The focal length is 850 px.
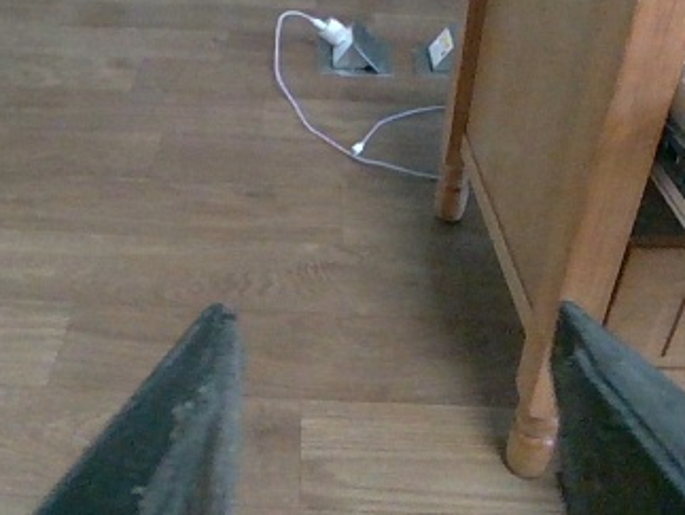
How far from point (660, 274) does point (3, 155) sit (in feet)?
2.787

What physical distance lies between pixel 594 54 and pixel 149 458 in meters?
0.489

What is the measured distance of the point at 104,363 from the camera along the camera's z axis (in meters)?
0.829

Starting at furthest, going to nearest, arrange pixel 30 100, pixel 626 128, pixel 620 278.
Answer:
pixel 30 100 > pixel 620 278 > pixel 626 128

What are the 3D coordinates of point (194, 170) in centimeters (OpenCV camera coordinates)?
(-19.4, -11.4, 109.2)

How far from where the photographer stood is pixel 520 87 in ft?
2.295

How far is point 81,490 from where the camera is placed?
0.071 metres

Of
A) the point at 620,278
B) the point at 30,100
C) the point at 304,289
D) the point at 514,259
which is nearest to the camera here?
the point at 620,278

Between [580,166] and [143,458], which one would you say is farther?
[580,166]

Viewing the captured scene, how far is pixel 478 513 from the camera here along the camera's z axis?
28.33 inches

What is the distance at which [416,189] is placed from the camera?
1085 mm

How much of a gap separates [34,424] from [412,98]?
2.456 feet

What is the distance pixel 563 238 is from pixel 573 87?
0.101 metres

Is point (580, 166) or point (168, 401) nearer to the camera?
point (168, 401)

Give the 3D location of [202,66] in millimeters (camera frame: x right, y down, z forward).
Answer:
(-224, -304, 1320)

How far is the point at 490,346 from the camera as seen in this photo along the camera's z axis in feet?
2.865

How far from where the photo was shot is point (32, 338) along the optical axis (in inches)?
33.35

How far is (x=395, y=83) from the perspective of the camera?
131.0 centimetres

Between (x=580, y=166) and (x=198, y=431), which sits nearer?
(x=198, y=431)

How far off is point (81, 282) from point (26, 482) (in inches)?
10.03

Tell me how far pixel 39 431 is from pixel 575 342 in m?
0.743

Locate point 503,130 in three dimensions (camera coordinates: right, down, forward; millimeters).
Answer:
(146, -116, 770)

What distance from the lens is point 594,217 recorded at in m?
0.546
